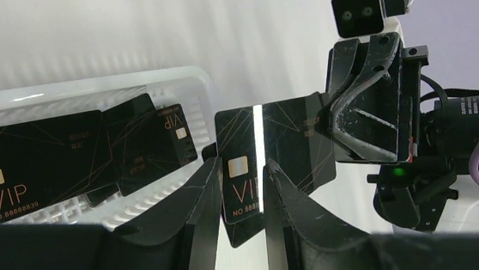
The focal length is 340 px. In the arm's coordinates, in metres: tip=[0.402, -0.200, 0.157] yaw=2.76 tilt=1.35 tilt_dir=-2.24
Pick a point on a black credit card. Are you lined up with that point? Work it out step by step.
Black credit card: pixel (38, 163)
Where the gripper would land if lowered straight down: (94, 194)
Error right in the image ≈ -0.040 m
Error up in the image ≈ 0.014 m
Image right, in the arm's axes = (cos(yaw), sin(yaw)) = (cos(2.76), sin(2.76)) = (-0.928, 0.372)
Image up, in the arm's axes = (-sin(yaw), cos(yaw)) = (-0.372, -0.928)
Move = error right × image right + error up × image up = -0.040 × (-0.928, 0.372) + 0.014 × (-0.372, -0.928) = (0.032, -0.028) m
Goal = tip + move = (0.402, -0.200) + (0.032, -0.028) = (0.434, -0.228) m
Length of the move = √(0.032² + (-0.028)²) = 0.043 m
Lined up (within 0.02 m)? 0.043 ≥ 0.02, so no
